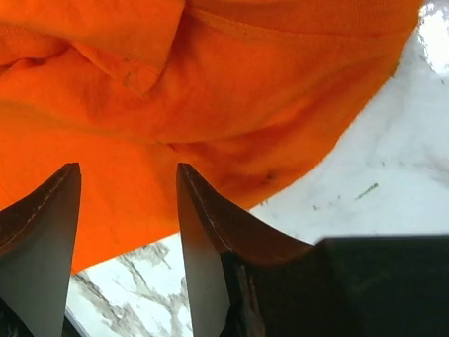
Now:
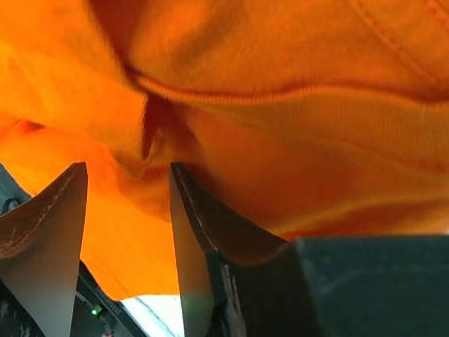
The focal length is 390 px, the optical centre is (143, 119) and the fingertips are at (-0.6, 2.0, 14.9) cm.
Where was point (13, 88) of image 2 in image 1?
[54, 5]
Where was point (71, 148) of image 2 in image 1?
[76, 79]
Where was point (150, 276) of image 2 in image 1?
[105, 236]
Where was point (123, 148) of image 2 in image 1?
[148, 57]
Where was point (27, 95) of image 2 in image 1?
[67, 12]
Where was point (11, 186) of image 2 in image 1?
out of view
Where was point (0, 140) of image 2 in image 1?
out of view
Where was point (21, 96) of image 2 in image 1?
[61, 12]
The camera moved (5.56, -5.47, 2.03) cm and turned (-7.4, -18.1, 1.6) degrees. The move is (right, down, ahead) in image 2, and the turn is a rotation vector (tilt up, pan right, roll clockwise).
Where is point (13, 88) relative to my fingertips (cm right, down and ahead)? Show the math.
Same point in image 1: (54, 5)
Lens distortion: small
Corrected for the turn = (54, 5) rotated by (7.4, 18.1, -1.6) degrees = (174, -48)
Shift in x = 174 - 13 = 161 px
Pixels from centre = 174 - 143 = 31 px
Depth = (focal length * move right - pixels from centre * move ahead) / shift = (390 * 5.56 - 31 * 2.03) / 161 = (2168.4 - 62.93) / 161 = 2105.47 / 161 = 13.1 cm
Right of the camera = (x - centre x) * depth / focal length = (13 - 143) * 13.1 / 390 = -4.4 cm
Down from the camera = (y - centre y) * depth / focal length = (88 - 119) * 13.1 / 390 = -1.0 cm
Offset = (right, down, depth) - fingertips = (-4.4, -1.0, 13.1) - (-0.6, 2.0, 14.9) = (-3.8, -3.0, -1.8) cm
Is that point where the fingertips would close? no
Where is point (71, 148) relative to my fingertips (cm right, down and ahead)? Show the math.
Same point in image 1: (76, 79)
Lens distortion: small
Corrected for the turn = (76, 79) rotated by (7.4, 18.1, -1.6) degrees = (198, 27)
Shift in x = 198 - 71 = 127 px
Pixels from centre = 198 - 143 = 55 px
Depth = (focal length * move right - pixels from centre * move ahead) / shift = (390 * 5.56 - 55 * 2.03) / 127 = (2168.4 - 111.65) / 127 = 2056.75 / 127 = 16.2 cm
Right of the camera = (x - centre x) * depth / focal length = (71 - 143) * 16.2 / 390 = -3.0 cm
Down from the camera = (y - centre y) * depth / focal length = (148 - 119) * 16.2 / 390 = 1.2 cm
Offset = (right, down, depth) - fingertips = (-3.0, 1.2, 16.2) - (-0.6, 2.0, 14.9) = (-2.4, -0.8, 1.3) cm
Is that point where the fingertips would close? maybe
